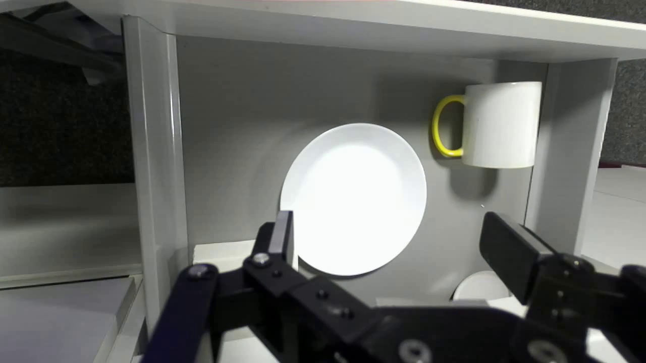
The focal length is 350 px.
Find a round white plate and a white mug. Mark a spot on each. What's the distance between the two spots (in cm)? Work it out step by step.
Round white plate: pixel (353, 194), depth ≈ 43.1 cm
White mug: pixel (501, 104), depth ≈ 38.9 cm
Offset in the image plane ≈ 19.3 cm
Depth offset = 43.1 − 38.9 = 4.2 cm
Distance = √(offset in the image plane² + depth offset²) = √(19.3² + 4.2²) = 19.8 cm
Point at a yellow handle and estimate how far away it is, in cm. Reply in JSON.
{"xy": [458, 97], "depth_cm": 42.6}
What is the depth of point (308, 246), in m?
0.427
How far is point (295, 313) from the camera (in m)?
0.090
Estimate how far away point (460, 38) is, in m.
0.324
